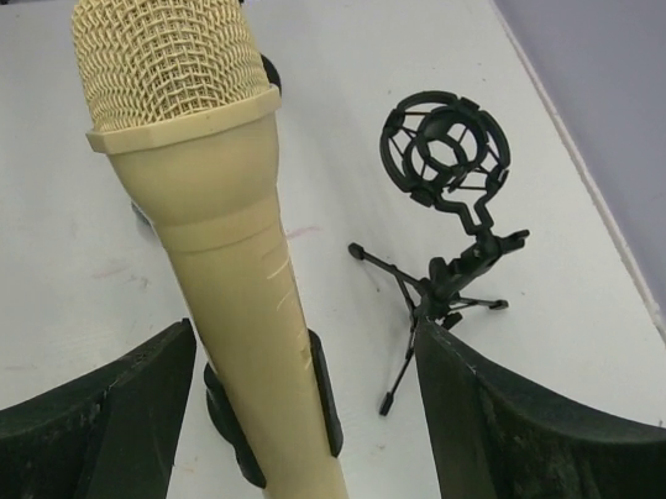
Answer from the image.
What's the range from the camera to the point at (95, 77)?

4.5 in

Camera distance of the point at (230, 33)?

4.6 in

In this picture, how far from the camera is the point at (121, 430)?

3.7 in

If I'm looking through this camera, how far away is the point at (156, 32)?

4.3 in

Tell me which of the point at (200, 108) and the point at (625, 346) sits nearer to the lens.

the point at (200, 108)

